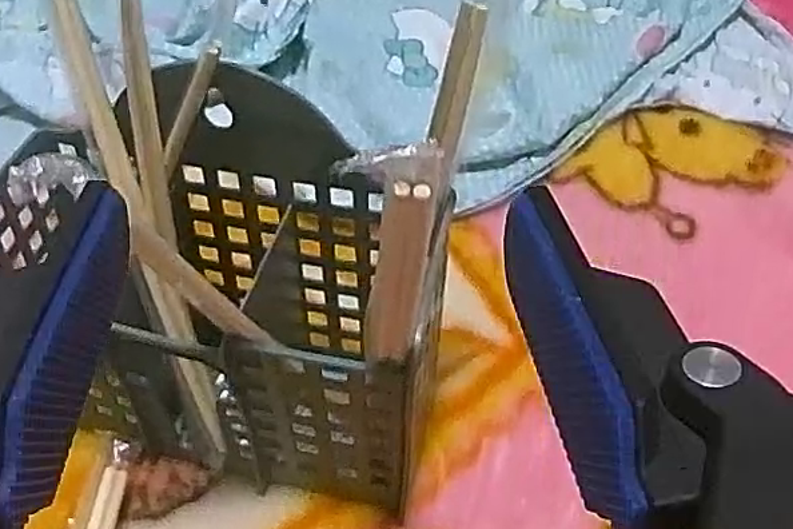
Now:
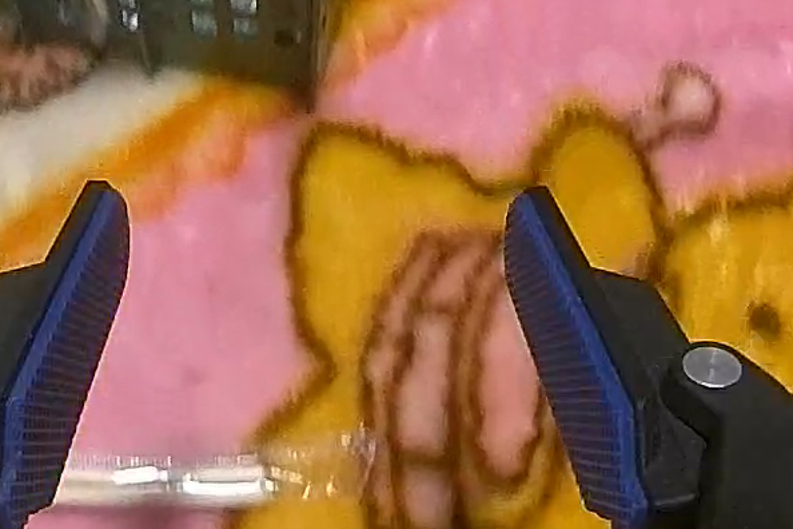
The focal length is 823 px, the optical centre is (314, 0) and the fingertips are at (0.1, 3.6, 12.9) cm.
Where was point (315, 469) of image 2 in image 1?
out of view
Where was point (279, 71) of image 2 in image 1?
[373, 496]
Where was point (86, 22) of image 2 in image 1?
[204, 450]
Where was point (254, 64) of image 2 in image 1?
[351, 491]
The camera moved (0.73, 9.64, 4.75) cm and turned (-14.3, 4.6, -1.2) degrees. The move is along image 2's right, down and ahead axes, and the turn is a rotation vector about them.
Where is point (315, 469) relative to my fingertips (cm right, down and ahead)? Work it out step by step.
Match in image 1: out of view, so can't triangulate
Estimated depth ≈ 18.5 cm
Right of the camera ≈ 0.0 cm
Down from the camera ≈ 11.9 cm
From the fingertips = (right, down, depth) - fingertips = (0.0, 11.9, 18.5) - (0.1, 3.6, 12.9) = (-0.1, 8.3, 5.6) cm
Between the fingers? no
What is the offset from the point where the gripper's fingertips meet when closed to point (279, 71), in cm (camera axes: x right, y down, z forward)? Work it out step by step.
Match in image 1: (373, 496)
Lens distortion: too large to triangulate
Estimated depth ≈ 27.4 cm
Right of the camera = (x - centre x) · depth / focal length = (279 - 314) · 27.4 / 823 = -1.2 cm
Down from the camera = (y - centre y) · depth / focal length = (71 - 0) · 27.4 / 823 = 2.4 cm
From the fingertips = (right, down, depth) - fingertips = (-1.2, 2.4, 27.4) - (0.1, 3.6, 12.9) = (-1.3, -1.2, 14.5) cm
Between the fingers? no
